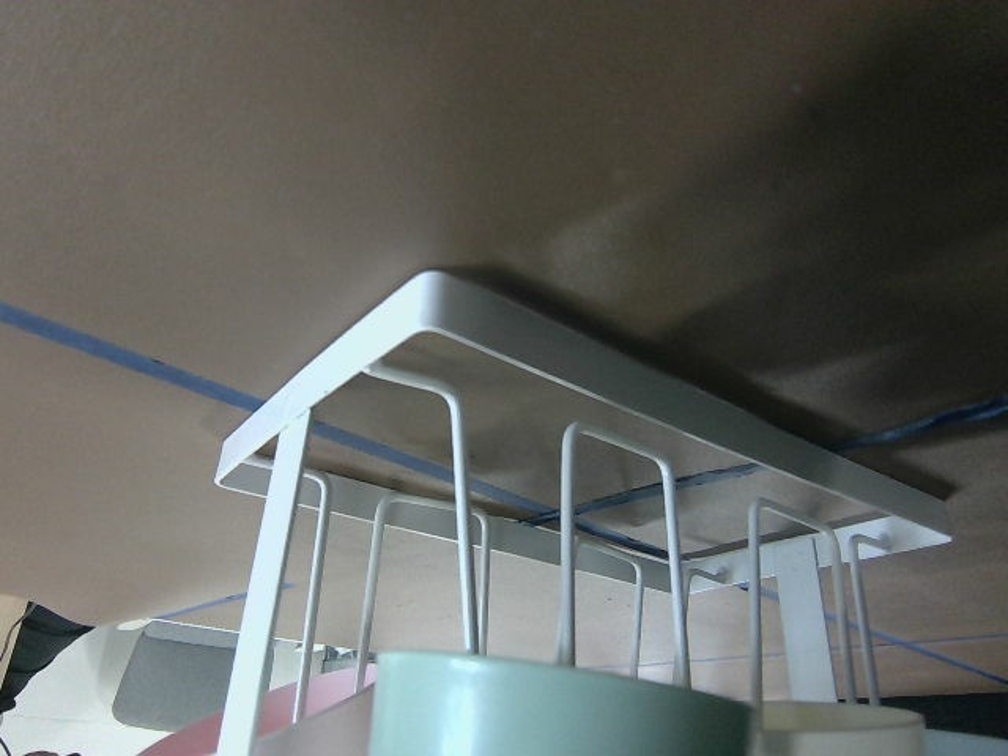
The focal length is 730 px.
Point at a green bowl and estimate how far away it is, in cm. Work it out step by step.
Position in the image: (446, 704)
Edge pixels: (375, 704), (739, 704)
Apparent size = 739 − 375 = 364 px
Real size ≈ 6.6 cm
Depth = focal length × real size / apparent size = 730 × 6.6 / 364 = 13.2 cm
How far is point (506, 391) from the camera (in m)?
0.205
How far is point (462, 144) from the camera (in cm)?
12.5
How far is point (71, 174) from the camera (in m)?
0.134
